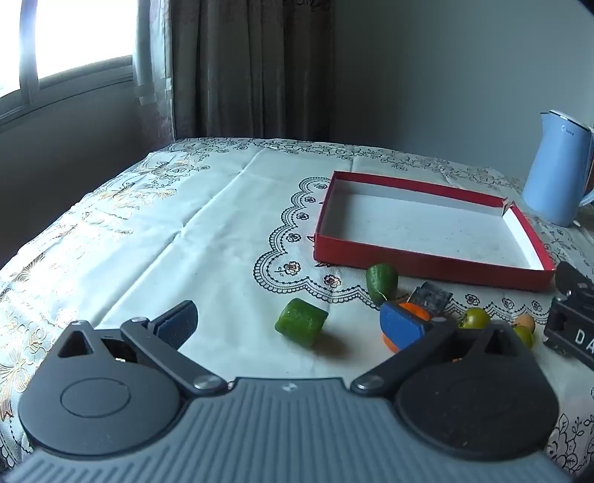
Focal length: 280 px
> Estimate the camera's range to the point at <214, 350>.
20.7 cm
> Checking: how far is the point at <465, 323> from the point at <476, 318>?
1.2 cm
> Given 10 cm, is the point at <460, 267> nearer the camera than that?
No
